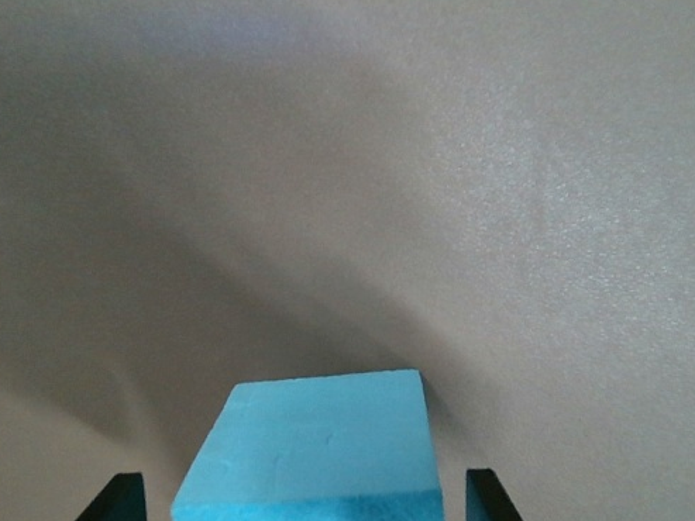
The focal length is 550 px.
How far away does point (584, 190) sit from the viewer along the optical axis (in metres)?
0.156

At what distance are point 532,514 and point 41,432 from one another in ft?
0.547

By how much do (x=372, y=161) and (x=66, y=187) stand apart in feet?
0.298

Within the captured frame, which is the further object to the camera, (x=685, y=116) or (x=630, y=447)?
(x=630, y=447)

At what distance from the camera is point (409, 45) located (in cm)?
15.0

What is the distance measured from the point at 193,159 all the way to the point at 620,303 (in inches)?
5.24

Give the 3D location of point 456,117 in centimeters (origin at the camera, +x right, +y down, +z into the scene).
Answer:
(3.0, -4.0, 15.3)

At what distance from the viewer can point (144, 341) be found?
171 millimetres

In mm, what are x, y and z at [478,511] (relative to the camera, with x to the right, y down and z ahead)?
(32, 62, 133)

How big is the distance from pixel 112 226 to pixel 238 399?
0.065 metres

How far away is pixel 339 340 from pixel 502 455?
0.216ft

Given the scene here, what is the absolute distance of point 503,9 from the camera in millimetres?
147

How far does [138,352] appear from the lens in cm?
17.2

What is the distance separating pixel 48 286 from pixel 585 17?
0.570 feet

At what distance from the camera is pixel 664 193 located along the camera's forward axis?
156mm

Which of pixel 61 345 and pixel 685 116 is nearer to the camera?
pixel 685 116

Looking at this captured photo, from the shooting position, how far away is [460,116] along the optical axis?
153 mm

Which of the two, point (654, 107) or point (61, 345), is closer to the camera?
point (654, 107)

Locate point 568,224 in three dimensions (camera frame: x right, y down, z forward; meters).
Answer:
(0.064, -0.010, 0.159)

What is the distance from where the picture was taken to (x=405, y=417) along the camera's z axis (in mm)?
142

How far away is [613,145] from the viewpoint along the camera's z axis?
0.153 meters
